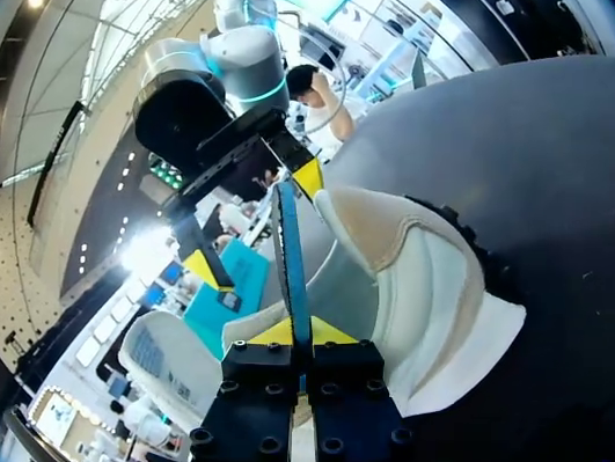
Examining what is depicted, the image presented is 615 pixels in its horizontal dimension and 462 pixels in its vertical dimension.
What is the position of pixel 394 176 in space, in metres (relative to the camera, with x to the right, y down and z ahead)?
(0.133, -0.082, 0.351)

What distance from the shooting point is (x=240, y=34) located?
0.246 meters

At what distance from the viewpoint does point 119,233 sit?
16.514 ft

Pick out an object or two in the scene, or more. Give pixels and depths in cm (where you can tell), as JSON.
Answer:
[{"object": "insole", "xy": [291, 242]}, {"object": "shoe", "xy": [427, 290], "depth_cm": 8.3}]

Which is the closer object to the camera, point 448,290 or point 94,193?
point 448,290

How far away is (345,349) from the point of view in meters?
0.082

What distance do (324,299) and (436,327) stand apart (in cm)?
7.1

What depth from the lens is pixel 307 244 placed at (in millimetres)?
529

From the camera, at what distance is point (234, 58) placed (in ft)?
0.824

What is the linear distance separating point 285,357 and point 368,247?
0.161ft

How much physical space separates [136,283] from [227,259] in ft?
20.582

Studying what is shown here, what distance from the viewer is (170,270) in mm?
5462

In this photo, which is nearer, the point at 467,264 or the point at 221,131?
the point at 467,264

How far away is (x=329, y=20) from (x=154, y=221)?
6.417m

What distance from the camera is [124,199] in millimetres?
4993

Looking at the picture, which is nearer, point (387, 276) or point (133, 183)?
point (387, 276)

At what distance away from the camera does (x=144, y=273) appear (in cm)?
531.6

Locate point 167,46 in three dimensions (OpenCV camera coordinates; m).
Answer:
(-0.189, -0.248, 0.220)
